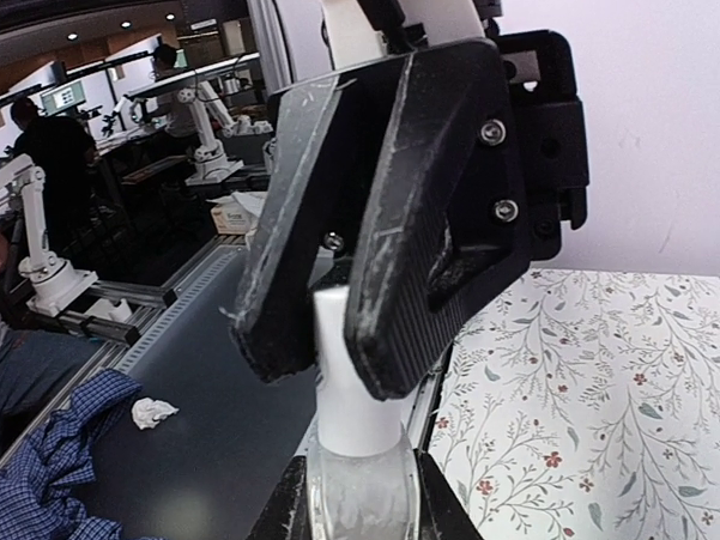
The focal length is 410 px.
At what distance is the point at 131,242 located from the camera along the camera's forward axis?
3012 mm

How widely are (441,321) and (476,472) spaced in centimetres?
36.2

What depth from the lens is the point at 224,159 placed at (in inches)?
49.94

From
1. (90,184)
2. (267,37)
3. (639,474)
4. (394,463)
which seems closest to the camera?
(394,463)

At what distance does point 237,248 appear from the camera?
0.856 m

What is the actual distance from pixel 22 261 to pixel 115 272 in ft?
7.263

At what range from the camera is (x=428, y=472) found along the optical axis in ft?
0.265

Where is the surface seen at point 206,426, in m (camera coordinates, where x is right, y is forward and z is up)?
(-0.191, 0.460, -0.196)

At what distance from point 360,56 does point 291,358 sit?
96 mm

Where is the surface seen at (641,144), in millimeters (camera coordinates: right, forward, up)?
(442, 514, 195)

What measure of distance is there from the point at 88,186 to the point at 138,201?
567mm

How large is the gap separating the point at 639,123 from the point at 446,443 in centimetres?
53.9

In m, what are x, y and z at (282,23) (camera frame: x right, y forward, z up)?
(-0.129, 0.584, 0.408)

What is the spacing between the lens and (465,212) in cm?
10.0

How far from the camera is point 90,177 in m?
2.593

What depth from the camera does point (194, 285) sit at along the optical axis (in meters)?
0.756

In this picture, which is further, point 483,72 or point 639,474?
point 639,474

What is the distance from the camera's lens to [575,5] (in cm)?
44.0

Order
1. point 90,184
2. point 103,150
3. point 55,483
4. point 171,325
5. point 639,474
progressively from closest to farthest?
1. point 639,474
2. point 55,483
3. point 171,325
4. point 90,184
5. point 103,150

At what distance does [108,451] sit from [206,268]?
0.448m

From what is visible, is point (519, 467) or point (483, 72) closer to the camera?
point (483, 72)

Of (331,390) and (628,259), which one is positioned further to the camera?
(628,259)

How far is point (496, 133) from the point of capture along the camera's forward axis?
8.8 cm
